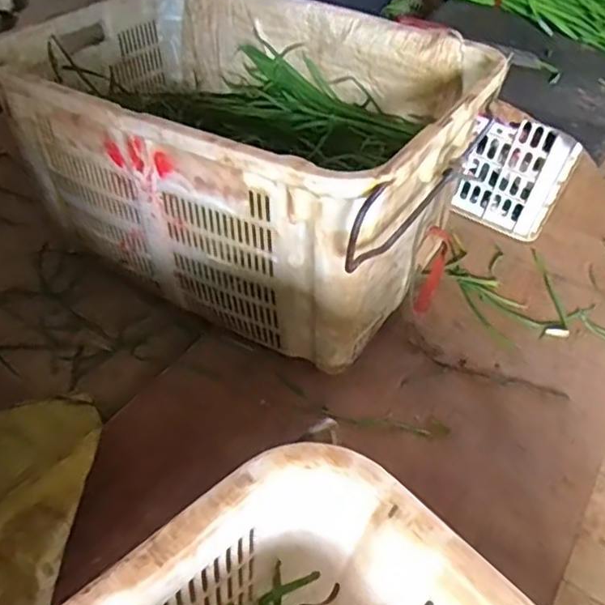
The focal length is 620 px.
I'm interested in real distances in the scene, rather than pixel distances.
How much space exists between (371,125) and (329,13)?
0.188 meters

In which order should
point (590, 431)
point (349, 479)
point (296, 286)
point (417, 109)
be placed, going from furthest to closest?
point (417, 109) → point (590, 431) → point (296, 286) → point (349, 479)

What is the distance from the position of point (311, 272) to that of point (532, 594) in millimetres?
475

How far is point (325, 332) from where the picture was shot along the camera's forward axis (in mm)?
832

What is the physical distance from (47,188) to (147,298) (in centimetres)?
23.9

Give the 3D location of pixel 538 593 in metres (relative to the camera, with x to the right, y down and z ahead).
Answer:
(0.287, 0.353, 0.749)

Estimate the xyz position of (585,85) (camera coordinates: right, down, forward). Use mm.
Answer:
(491, -376, 1068)

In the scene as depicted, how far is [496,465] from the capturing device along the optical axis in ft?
2.869

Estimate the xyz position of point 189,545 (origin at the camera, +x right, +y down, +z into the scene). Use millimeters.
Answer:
(-71, 152, 388)

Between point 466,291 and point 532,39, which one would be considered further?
point 532,39

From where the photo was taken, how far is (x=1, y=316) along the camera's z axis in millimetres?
1017

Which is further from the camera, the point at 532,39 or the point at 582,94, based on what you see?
the point at 532,39

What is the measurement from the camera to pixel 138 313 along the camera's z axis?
1.048 meters

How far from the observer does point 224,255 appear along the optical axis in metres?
0.840

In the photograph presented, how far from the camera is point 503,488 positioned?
84.7 cm

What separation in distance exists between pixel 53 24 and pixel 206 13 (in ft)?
0.913

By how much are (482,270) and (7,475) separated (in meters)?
0.837

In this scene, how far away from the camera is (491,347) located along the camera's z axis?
1.013 meters

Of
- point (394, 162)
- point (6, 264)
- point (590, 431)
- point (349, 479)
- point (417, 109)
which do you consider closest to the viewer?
point (349, 479)

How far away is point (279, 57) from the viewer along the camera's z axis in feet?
3.563

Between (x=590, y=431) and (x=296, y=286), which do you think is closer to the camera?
(x=296, y=286)

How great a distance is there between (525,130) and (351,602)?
88.9cm

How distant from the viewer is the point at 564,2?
119.1 centimetres
